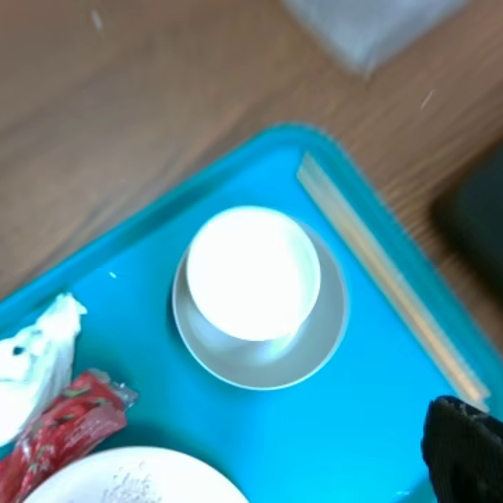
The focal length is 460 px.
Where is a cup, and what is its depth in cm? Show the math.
Location: (253, 263)
Opposite edges: (186, 273), (320, 273)
Size in the image = 320 - 186 = 134 px
True size ≈ 7.7 cm
Distance from the camera = focal length × true size / size in the image = 460 × 7.7 / 134 = 26.4 cm
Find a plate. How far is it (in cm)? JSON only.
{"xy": [129, 474], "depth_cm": 30.5}
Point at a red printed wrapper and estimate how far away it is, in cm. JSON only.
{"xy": [83, 418], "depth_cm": 29.5}
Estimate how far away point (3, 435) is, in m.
0.283
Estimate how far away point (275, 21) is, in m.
0.395
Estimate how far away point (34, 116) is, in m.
0.351
